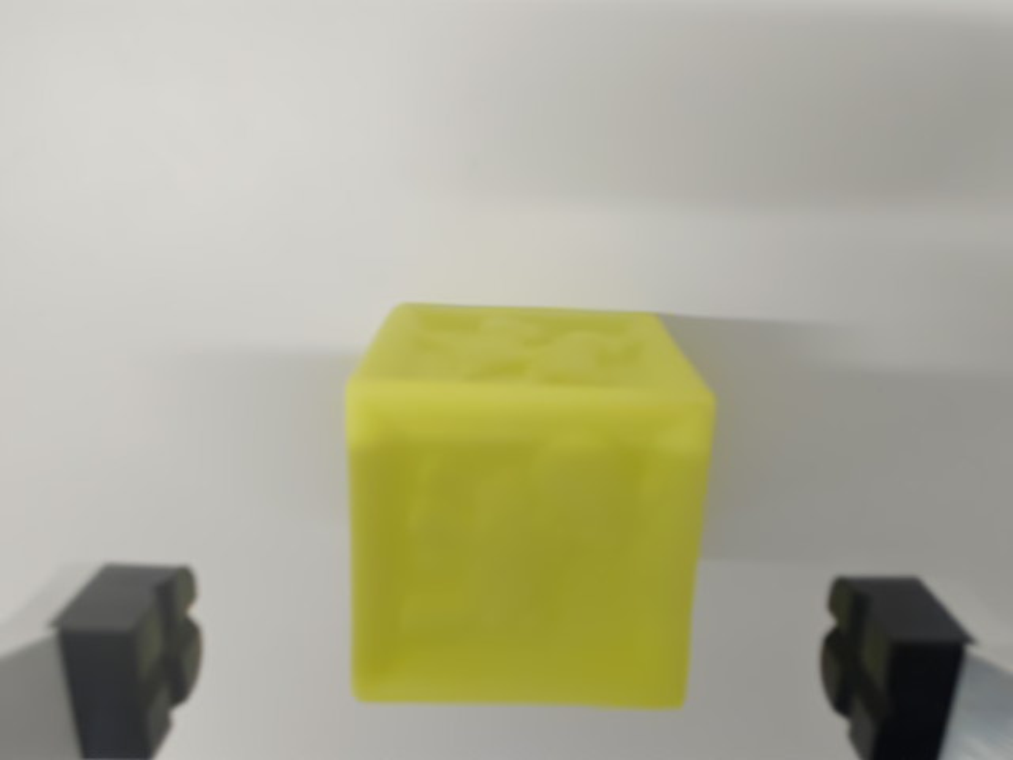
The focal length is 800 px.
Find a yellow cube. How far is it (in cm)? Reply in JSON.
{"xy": [529, 444], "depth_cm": 11.4}
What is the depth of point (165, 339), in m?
0.162
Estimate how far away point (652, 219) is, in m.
0.154
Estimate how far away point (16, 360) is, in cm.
16.3
